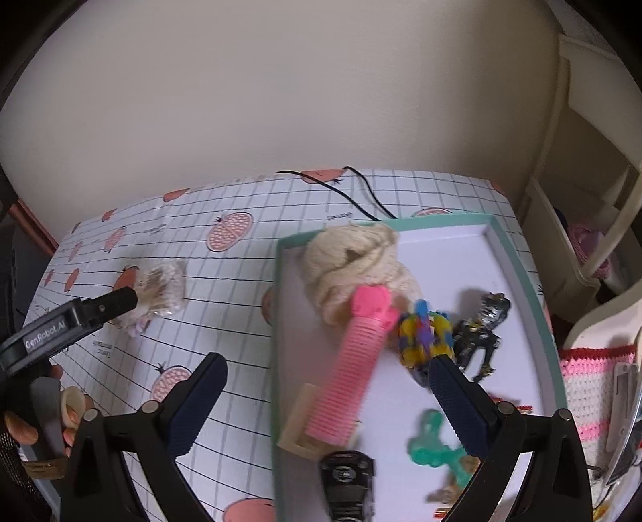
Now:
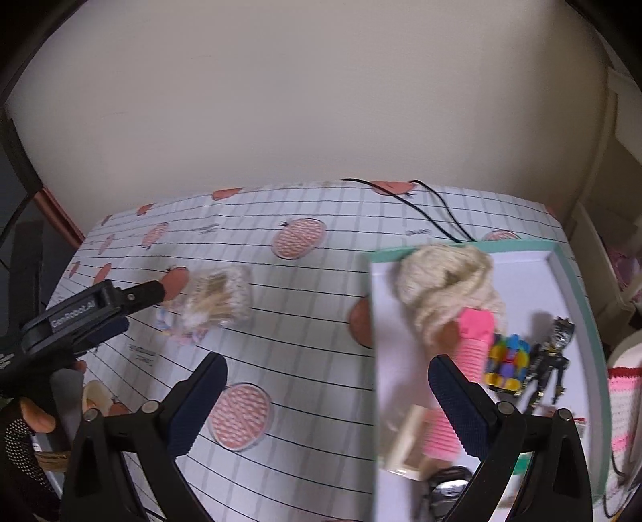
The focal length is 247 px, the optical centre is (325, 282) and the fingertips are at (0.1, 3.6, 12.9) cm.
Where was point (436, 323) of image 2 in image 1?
[332, 303]
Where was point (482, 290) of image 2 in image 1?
[379, 267]
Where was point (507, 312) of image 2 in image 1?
[420, 289]
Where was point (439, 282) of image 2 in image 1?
[339, 262]
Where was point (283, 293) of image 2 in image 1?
[210, 283]
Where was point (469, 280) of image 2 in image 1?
[365, 258]
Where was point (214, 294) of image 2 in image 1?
[152, 287]
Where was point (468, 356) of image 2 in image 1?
[357, 335]
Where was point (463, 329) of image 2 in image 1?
[355, 307]
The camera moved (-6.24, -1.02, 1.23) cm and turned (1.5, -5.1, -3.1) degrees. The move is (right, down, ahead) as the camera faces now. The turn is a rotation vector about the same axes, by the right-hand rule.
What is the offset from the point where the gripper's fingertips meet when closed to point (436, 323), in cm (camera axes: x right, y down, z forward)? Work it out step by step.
Match in image 1: (332, 303)
Lens distortion: too large to triangulate
Depth ≈ 16.8 cm
Right of the camera ≈ 8.3 cm
Down from the camera ≈ 3.0 cm
Offset = (right, down, depth) - fingertips = (8.3, 3.0, 16.8) - (0.1, 3.6, 12.9) = (8.2, -0.6, 3.9) cm
Would the fingertips close on that exact spot? no
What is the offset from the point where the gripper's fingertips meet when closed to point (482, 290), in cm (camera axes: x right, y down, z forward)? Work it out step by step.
Match in image 1: (379, 267)
Lens distortion: too large to triangulate
Depth ≈ 15.6 cm
Right of the camera ≈ 11.6 cm
Down from the camera ≈ 0.6 cm
Offset = (right, down, depth) - fingertips = (11.6, 0.6, 15.6) - (0.1, 3.6, 12.9) = (11.5, -3.0, 2.7) cm
Would the fingertips close on that exact spot? no
